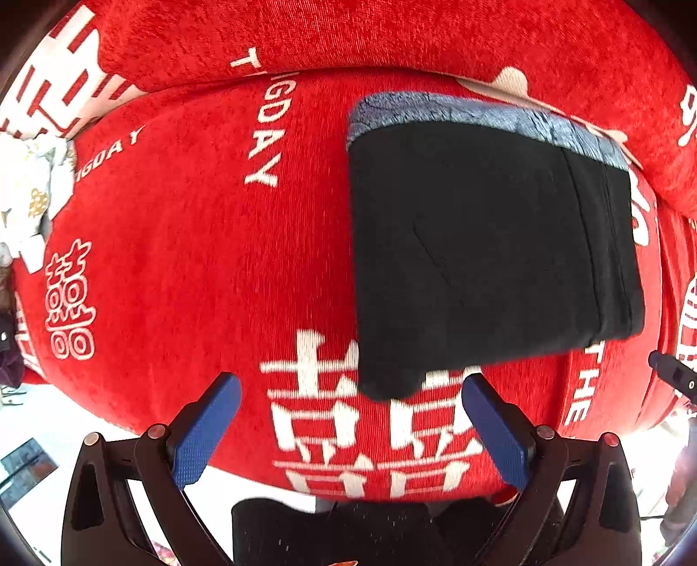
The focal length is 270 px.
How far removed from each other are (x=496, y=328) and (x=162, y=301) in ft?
1.030

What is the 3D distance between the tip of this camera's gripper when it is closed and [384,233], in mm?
81

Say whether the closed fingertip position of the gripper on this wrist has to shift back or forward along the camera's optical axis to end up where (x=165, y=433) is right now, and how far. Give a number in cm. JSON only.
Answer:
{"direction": "back", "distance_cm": 6.6}

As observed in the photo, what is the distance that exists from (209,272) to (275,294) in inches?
2.91

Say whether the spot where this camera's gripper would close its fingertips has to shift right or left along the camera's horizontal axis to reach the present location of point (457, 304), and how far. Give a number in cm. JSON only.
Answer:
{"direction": "right", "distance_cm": 6.7}

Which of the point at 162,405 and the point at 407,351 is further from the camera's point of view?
the point at 162,405

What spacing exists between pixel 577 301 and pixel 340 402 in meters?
0.218

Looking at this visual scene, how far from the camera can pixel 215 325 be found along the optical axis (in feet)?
0.764

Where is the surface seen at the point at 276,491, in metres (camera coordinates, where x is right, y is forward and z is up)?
(-0.096, 0.272, -0.252)

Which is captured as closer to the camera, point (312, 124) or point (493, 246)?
point (493, 246)

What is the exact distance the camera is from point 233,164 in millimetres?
229

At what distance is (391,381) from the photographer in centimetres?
16.3

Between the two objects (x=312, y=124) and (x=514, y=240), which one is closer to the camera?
(x=514, y=240)

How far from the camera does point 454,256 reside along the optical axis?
0.156 m

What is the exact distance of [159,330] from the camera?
0.801 ft

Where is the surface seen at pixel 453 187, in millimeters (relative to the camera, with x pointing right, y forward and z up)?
(65, 151, 69)

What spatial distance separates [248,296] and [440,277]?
16.3cm

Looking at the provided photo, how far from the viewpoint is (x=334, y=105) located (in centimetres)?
22.1

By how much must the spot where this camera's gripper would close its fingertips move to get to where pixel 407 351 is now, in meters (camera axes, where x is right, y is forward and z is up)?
(0.035, 0.031, 0.001)

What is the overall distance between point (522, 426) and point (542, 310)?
0.404 feet

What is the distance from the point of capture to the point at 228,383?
10.1 cm

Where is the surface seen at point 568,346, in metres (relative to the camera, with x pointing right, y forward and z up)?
(0.169, 0.156, -0.038)

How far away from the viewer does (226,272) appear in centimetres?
23.2

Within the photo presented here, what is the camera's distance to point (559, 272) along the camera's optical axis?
0.498 ft

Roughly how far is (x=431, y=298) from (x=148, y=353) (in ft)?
1.020
